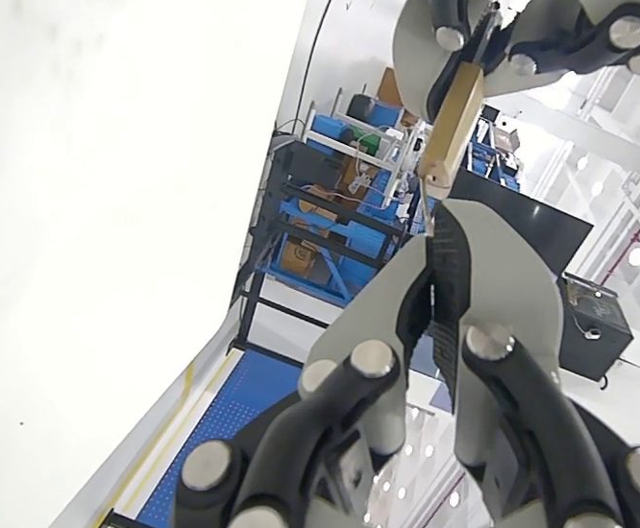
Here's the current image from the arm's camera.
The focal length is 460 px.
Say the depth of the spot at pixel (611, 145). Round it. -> Roughly 17ft.
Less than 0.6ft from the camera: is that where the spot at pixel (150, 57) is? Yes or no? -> No.
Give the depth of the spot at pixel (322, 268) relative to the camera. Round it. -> Roughly 11ft.
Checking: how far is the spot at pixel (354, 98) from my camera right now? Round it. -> Roughly 14ft.
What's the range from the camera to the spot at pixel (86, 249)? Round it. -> Roughly 1ft.
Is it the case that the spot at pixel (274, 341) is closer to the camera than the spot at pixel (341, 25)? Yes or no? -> No.
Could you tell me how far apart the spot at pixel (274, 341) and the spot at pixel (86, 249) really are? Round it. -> Roughly 12ft.
